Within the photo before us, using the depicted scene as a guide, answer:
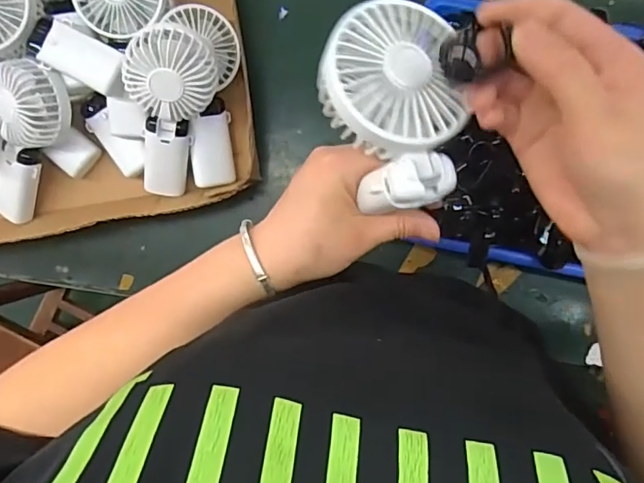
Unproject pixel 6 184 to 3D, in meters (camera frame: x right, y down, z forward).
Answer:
(-0.348, -0.063, 0.578)

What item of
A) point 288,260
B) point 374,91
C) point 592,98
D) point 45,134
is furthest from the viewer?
point 45,134

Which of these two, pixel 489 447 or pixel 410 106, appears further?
pixel 410 106

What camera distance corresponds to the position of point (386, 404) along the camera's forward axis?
0.726 ft

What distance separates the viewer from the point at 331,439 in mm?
206

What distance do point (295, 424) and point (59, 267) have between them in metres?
0.505

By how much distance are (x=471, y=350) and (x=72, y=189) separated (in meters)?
0.495

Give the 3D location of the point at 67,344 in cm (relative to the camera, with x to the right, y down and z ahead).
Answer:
(-16.3, 6.6, 33.9)

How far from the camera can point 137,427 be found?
20.2 centimetres

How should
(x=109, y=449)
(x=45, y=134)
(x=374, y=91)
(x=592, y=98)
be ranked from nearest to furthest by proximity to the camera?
(x=109, y=449) < (x=592, y=98) < (x=374, y=91) < (x=45, y=134)

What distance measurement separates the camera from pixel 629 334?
0.293m

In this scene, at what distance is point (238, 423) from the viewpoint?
204 mm

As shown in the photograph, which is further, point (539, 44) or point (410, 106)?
point (410, 106)

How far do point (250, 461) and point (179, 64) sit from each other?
0.388 meters

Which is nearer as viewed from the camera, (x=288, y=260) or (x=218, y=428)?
(x=218, y=428)

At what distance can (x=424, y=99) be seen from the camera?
29.1 centimetres

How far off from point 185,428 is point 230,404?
1.9 centimetres

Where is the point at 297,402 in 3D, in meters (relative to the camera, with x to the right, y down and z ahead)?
(-0.010, 0.065, 0.215)

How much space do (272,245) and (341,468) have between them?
0.170m

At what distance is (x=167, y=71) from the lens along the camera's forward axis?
47.6 centimetres

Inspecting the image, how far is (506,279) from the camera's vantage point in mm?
589

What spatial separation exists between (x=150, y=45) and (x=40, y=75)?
0.141 meters

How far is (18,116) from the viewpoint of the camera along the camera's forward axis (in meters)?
0.517
